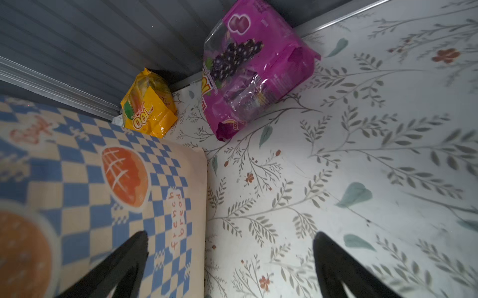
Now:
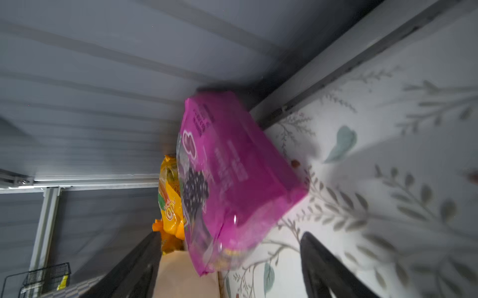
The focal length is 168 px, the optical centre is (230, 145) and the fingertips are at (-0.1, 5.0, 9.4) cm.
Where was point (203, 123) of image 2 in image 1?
[264, 6]
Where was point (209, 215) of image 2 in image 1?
[262, 57]
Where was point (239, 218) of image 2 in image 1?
[292, 54]
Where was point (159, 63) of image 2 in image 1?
out of view
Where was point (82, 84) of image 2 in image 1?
out of view
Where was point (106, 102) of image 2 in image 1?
out of view
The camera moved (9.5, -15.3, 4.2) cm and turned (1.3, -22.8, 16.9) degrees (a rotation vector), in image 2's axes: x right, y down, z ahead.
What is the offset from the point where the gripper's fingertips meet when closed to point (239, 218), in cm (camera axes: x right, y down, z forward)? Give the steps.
Match in image 1: (292, 54)
Lens distortion: small
Corrected for the turn = (292, 54) rotated by (-1.3, 22.8, -16.9) degrees = (344, 11)
Parallax in y = 11 − 218 = -207 px
Pixels from centre = 11 − 145 = -134 px
Depth = (focal length × move down − pixels from centre × move ahead) ÷ parallax = (168 × (-15.3) − (-134) × 4.2) ÷ (-207) = (-2570.4 − (-562.8)) ÷ (-207) = -2007.6 ÷ (-207) = 9.7 cm
Right of the camera ≈ 0.5 cm
Down from the camera ≈ 4.0 cm
From the fingertips = (right, down, depth) − fingertips = (0.5, 4.0, 9.7) − (-0.1, 5.0, 9.4) = (0.6, -1.0, 0.3) cm
If I closed now, would that point be between the fingertips? maybe
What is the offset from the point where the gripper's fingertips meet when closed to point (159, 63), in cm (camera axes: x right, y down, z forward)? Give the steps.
Match in image 1: out of view, so can't triangulate
Estimated depth ≈ 14.6 cm
Right of the camera ≈ -6.1 cm
Down from the camera ≈ -6.7 cm
From the fingertips = (right, down, depth) − fingertips = (-6.1, -6.7, 14.6) − (-0.1, 5.0, 9.4) = (-6.0, -11.7, 5.2) cm
If I closed now, would that point be between the fingertips? no
